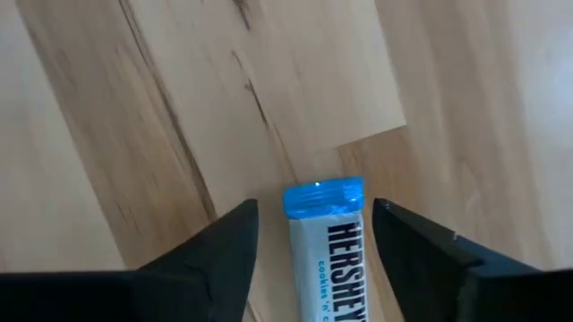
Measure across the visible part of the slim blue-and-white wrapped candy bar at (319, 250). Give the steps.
Actual span ≈ 2.9 cm
Endpoints: (291, 251), (363, 249)
Apparent span = √((363 - 291)² + (251 - 249)²) = 72 px
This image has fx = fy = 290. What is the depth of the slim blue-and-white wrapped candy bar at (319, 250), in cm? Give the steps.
Distance from the camera = focal length × actual span / apparent span = 290 × 2.9 / 72 = 11.7 cm
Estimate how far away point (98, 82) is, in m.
0.115
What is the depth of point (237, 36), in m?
0.116
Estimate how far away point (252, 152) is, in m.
0.120
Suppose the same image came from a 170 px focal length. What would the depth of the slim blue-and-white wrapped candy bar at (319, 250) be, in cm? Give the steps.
Distance from the camera = focal length × actual span / apparent span = 170 × 2.9 / 72 = 6.8 cm
